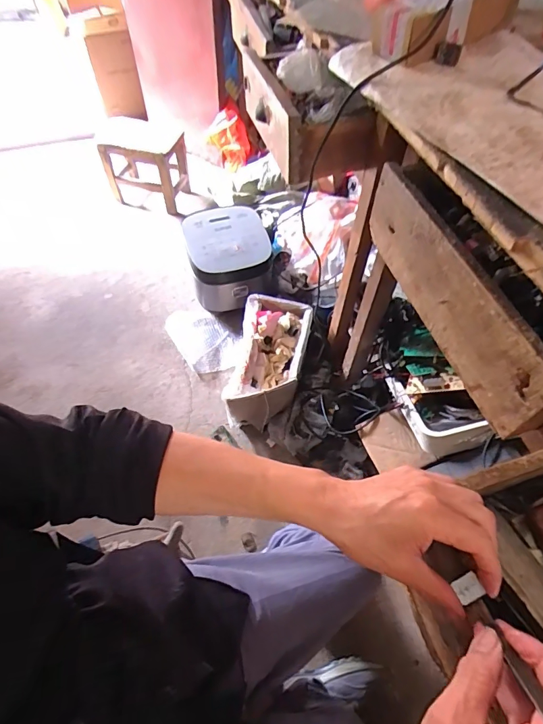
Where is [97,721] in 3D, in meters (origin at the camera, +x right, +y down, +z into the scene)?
(-0.115, 0.238, 0.270)

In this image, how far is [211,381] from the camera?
1240 millimetres

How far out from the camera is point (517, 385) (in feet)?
1.482

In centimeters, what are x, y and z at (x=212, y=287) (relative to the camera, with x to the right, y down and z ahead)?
(-17.8, -22.4, 122.6)

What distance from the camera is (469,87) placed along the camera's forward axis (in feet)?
1.834

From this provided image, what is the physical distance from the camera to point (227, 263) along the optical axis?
3.822 feet

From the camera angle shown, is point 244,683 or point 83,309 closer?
point 244,683

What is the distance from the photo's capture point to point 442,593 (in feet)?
1.000

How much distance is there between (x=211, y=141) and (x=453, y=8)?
1167 mm

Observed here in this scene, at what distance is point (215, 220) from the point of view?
122.8 centimetres

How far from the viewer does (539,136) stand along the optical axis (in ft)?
1.634

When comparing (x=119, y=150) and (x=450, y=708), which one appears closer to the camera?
(x=450, y=708)

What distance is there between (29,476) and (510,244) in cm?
47.8

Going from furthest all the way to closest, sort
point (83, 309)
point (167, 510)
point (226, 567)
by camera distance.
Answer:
point (83, 309)
point (226, 567)
point (167, 510)

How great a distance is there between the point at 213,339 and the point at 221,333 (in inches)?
1.40

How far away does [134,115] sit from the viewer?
1558 mm

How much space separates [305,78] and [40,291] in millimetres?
1048

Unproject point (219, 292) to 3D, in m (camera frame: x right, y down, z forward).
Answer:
(-0.157, -0.212, 1.238)

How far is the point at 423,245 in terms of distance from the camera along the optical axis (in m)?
0.550

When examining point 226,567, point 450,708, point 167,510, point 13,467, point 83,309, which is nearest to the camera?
point 450,708

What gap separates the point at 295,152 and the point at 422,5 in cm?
25.3

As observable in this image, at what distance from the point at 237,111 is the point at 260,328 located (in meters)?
0.958

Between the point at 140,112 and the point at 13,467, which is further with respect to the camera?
the point at 140,112
